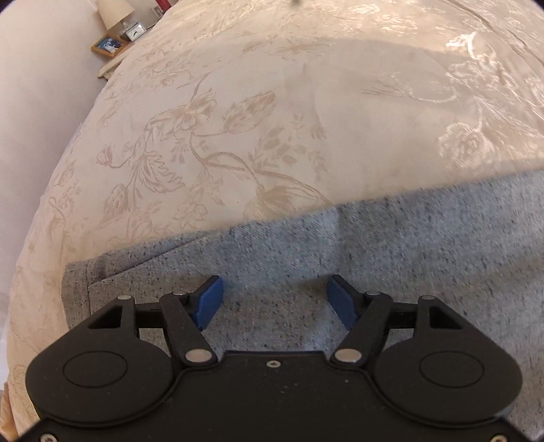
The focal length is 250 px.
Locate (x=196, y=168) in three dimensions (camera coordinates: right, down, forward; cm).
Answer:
(-6.7, -4.5, 21.2)

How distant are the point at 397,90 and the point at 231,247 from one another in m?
0.190

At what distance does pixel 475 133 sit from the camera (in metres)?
0.138

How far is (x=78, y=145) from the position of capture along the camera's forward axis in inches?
15.25

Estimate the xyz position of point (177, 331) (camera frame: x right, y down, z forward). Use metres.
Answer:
(-0.030, 0.035, 0.069)

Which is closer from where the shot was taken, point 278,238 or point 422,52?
point 278,238

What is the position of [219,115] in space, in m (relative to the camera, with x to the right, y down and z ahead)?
(-0.054, -0.107, 0.237)

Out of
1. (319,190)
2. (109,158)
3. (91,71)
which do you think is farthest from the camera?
(91,71)

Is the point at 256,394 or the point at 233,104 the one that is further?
the point at 233,104

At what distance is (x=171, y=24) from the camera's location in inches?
25.08

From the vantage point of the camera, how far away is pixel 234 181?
0.191m

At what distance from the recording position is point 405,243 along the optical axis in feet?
0.409

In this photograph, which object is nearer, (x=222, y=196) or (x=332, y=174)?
(x=332, y=174)

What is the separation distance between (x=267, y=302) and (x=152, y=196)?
15.3 cm

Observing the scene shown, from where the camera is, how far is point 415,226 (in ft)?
0.412

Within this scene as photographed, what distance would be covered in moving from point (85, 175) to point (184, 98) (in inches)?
7.60

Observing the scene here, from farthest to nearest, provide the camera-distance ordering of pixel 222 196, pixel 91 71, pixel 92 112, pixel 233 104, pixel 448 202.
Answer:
pixel 91 71 > pixel 92 112 > pixel 233 104 > pixel 222 196 > pixel 448 202

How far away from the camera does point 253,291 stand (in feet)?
0.472

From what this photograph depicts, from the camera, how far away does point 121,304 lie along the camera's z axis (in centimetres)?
8.1

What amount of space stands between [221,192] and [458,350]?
0.179 m

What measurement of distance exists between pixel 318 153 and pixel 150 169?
0.174m

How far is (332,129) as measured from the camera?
18.2 cm

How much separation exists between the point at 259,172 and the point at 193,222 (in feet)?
0.211
